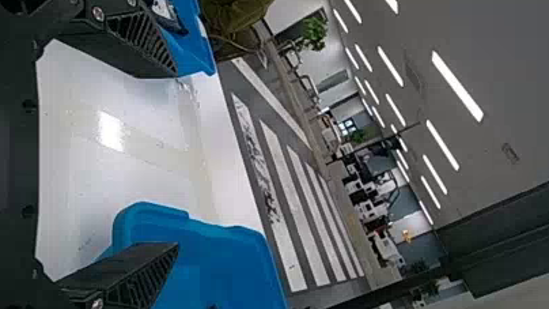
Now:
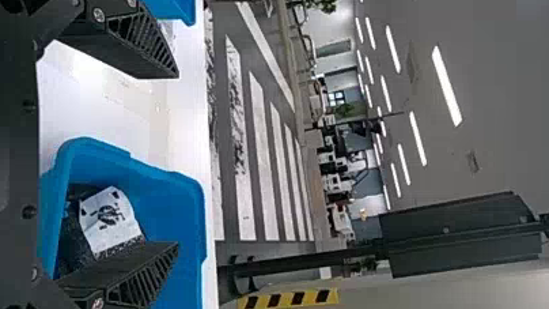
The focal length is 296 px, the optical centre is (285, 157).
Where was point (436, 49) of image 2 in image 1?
[435, 54]
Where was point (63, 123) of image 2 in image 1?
[108, 196]
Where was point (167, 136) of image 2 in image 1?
[212, 192]
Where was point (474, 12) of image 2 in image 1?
[462, 10]
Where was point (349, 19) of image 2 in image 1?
[340, 51]
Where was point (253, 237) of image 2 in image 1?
[304, 286]
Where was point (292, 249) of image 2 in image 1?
[346, 290]
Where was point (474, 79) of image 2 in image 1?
[484, 71]
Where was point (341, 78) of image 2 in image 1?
[346, 106]
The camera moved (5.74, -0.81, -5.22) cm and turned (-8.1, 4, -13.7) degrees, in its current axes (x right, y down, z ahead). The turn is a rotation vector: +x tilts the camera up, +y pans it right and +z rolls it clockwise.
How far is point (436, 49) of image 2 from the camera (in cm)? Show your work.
Same point in image 1: (435, 54)
Lens distortion: small
With the camera's turn undone = (435, 54) rotated by (8.1, -4, 13.7) degrees = (442, 47)
Parallax in x = 442 - 436 = 6 px, too small to triangulate
Estimated depth ~ 438.9 cm
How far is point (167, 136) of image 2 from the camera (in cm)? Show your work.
Same point in image 1: (212, 192)
Lens distortion: small
With the camera's turn undone = (212, 192) rotated by (8.1, -4, 13.7) degrees = (189, 130)
Parallax in x = 189 - 167 = 22 px
Pixels from centre = 189 - 285 = -96 px
Depth = (focal length * move right - pixels from centre * move ahead) / parallax = (296 * 5.74 - (-96) * (-5.22)) / 22 = (1699.04 - 501.12) / 22 = 1197.92 / 22 = 54.5 cm
